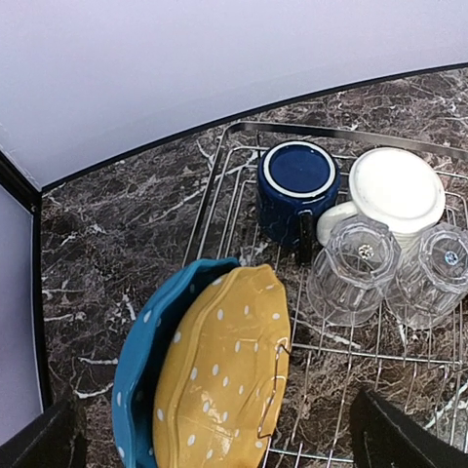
Q1. When pixel columns are numbered from the left, which object has the smaller column index, the dark blue mug @ 298,173 or the cream mug @ 396,189?
[A] the dark blue mug [B] the cream mug
A1. [A]

Q2. Starting from the centre of the picture, which direction leads toward the blue dotted plate @ 142,356, left or right?
[A] left [B] right
A2. [A]

Q3. In a left-right mirrored copy of this photo, which side shows the cream mug @ 396,189, left or right?
[A] left [B] right
A3. [A]

